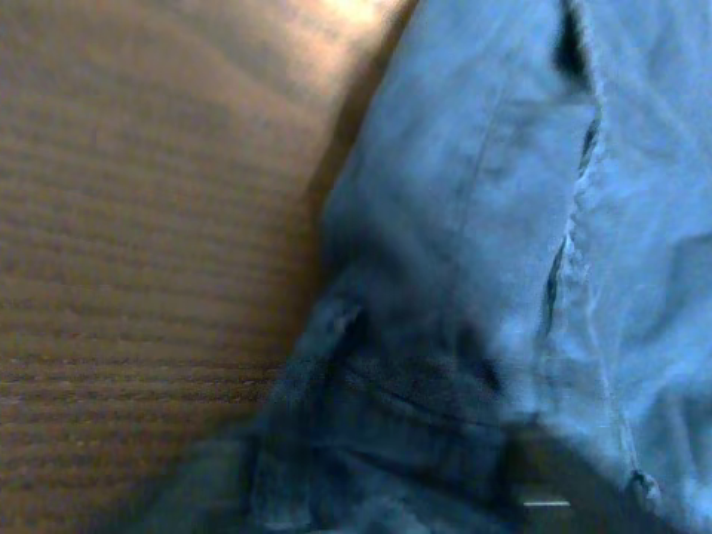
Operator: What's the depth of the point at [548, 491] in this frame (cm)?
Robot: Approx. 7.4 cm
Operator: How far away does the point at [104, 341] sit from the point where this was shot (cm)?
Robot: Approx. 8.9 cm
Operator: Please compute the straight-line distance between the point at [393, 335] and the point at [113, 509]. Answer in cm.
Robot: Approx. 6.5 cm
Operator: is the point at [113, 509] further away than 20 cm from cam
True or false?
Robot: False
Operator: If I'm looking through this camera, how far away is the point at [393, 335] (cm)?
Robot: Approx. 11.4 cm
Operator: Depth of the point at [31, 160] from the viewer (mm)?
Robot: Approx. 84 mm
